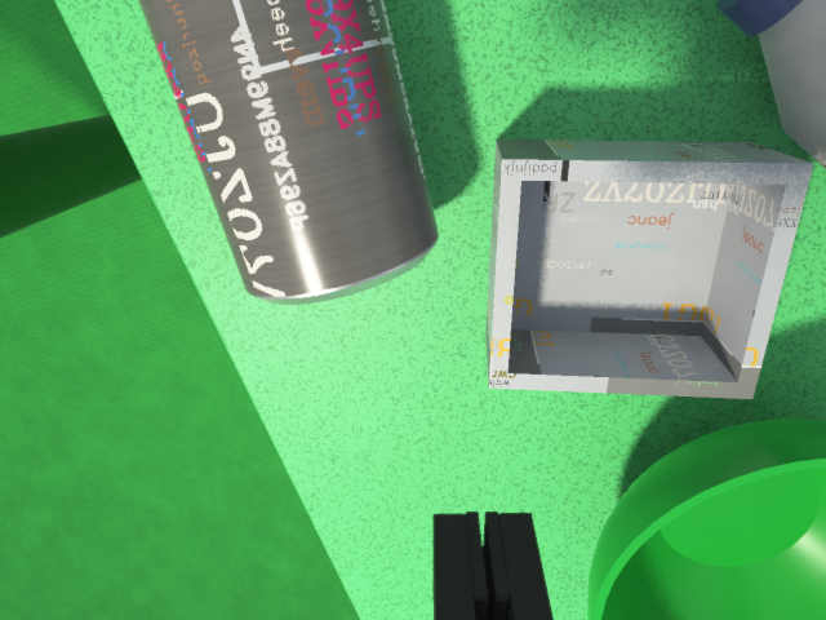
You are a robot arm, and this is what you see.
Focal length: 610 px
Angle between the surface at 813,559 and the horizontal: 39 degrees
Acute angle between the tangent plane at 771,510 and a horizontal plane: 0 degrees
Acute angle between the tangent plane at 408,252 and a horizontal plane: 51 degrees
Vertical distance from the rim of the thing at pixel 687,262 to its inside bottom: 3.9 centimeters
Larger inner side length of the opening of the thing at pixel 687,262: 8.4 centimeters
